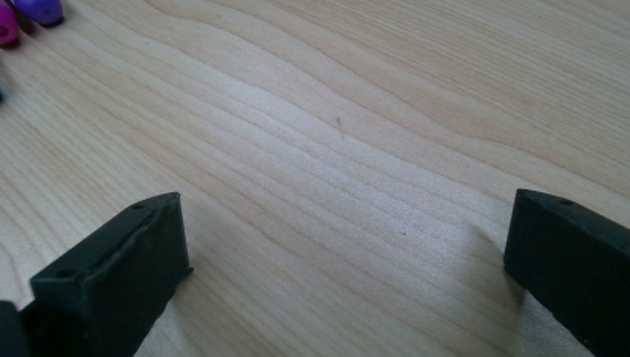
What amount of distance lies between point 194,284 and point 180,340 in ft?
0.047

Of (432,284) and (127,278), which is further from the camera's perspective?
(432,284)

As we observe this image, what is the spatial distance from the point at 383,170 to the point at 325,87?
0.040 meters

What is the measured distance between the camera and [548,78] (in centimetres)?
12.7

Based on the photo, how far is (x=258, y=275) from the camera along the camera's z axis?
0.309 feet

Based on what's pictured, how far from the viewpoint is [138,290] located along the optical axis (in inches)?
2.44

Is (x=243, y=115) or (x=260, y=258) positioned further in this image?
(x=243, y=115)

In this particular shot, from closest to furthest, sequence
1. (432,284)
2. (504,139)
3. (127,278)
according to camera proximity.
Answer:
(127,278), (432,284), (504,139)

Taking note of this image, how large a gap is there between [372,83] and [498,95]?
0.047 m

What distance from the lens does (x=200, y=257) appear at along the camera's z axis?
0.097 m

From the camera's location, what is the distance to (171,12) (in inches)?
5.74

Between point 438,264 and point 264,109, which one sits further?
point 264,109

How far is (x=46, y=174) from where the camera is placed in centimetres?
10.9

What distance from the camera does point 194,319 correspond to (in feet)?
0.292

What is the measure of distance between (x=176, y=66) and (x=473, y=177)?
0.118 meters

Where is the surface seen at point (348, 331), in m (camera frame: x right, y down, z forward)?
(0.009, 0.041, 0.087)

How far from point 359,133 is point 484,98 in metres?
0.050

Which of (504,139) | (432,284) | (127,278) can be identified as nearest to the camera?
(127,278)

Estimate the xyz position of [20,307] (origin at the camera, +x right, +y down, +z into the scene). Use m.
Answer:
(-0.077, 0.034, 0.086)

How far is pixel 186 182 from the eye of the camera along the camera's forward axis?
10.8 cm

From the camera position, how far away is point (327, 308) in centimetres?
9.0

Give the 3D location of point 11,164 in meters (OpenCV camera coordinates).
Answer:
(-0.102, -0.005, 0.111)

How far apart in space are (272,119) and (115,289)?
0.077 meters
